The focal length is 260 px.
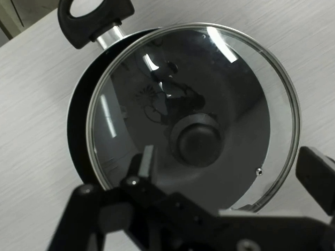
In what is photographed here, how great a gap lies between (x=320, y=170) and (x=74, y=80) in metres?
0.364

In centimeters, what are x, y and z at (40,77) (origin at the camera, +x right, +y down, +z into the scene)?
(-19.5, -7.4, 40.2)

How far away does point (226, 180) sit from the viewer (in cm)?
30.7

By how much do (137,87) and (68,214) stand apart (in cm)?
21.9

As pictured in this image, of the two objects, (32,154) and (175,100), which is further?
(32,154)

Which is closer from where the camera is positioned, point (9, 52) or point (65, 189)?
point (9, 52)

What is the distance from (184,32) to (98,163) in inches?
7.27

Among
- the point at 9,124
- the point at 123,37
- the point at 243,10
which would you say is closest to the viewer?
the point at 123,37

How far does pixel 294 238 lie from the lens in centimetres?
8.4

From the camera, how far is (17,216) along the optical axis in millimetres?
448

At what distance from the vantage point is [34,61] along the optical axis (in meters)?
0.398

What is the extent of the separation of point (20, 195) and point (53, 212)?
62mm

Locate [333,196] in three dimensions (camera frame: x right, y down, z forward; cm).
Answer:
(8.2, 3.5, 12.3)

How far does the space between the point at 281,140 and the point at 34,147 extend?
0.405 metres

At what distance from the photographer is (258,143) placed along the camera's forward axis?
0.298 m

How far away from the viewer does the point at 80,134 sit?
312 millimetres

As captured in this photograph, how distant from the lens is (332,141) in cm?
42.5

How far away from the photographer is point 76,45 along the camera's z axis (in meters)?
0.296

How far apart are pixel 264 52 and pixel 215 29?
0.058 metres

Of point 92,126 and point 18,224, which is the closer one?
point 92,126

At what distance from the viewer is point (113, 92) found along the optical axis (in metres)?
0.302

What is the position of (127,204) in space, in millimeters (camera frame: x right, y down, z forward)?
(-17, 34, 111)

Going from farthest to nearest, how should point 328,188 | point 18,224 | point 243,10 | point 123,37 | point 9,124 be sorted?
point 18,224
point 9,124
point 243,10
point 123,37
point 328,188
